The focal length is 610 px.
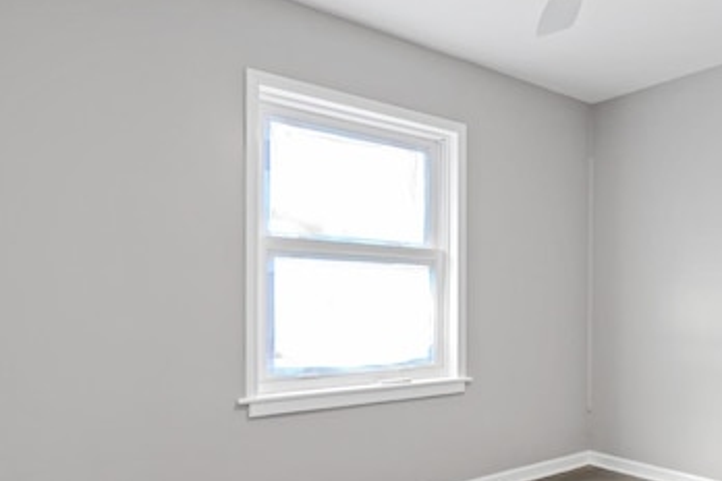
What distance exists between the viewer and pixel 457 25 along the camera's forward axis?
3.21 m

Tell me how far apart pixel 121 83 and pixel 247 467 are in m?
1.69

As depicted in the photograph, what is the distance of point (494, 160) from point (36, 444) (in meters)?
2.70

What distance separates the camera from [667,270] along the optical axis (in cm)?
358

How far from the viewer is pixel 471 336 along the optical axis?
11.6 feet

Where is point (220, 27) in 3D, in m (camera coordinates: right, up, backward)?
(-0.57, 0.91, -2.95)

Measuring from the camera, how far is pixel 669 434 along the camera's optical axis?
345 cm

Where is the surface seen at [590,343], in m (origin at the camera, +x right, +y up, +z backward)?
(1.63, -0.73, -4.04)

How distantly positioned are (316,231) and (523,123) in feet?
5.28

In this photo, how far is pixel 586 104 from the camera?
4.22 meters

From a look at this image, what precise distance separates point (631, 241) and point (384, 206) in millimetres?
1720

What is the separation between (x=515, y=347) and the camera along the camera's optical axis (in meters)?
3.71

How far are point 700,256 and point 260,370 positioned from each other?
2.62 meters

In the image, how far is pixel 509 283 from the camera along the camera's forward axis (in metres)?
3.72

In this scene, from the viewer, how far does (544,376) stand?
382 cm

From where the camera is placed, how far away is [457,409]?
3.42 meters

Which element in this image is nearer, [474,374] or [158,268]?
[158,268]

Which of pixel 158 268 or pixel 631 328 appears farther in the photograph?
pixel 631 328

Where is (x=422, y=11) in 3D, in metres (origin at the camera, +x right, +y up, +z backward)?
(0.33, 1.11, -3.09)

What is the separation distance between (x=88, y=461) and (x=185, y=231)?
3.22 feet

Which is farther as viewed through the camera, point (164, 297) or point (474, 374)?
point (474, 374)
